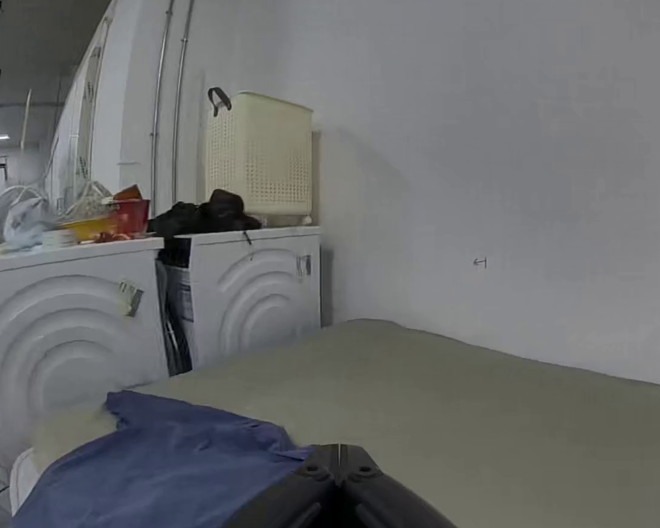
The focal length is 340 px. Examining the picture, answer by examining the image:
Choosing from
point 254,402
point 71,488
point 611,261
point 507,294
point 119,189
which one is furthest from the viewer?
point 119,189

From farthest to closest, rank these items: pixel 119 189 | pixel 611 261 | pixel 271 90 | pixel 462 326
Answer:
1. pixel 271 90
2. pixel 119 189
3. pixel 462 326
4. pixel 611 261

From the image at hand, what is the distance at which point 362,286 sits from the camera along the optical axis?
137.3 cm

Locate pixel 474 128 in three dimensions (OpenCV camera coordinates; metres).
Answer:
(0.470, -0.457, 1.020)

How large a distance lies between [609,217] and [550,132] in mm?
311

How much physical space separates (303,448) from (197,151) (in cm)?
170.5

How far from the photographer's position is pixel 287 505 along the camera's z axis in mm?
68

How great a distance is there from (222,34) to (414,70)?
131.3cm

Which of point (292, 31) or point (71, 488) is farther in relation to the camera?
point (292, 31)

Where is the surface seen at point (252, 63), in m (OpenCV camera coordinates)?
(-0.439, -1.130, 1.708)

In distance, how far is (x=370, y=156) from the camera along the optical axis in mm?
1303

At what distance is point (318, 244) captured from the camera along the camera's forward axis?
4.325 feet

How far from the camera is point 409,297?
123.3cm

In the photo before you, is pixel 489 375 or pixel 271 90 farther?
pixel 271 90

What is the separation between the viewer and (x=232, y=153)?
1.147 meters

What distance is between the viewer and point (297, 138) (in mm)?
1304

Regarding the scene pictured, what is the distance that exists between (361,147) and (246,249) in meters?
0.627

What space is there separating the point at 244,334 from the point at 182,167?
3.642 feet

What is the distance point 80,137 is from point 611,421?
3.176 meters

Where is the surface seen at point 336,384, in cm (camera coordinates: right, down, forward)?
(1.5, 27.8, 76.1)

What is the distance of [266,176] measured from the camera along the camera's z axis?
120.3 centimetres

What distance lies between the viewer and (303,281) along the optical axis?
4.184ft
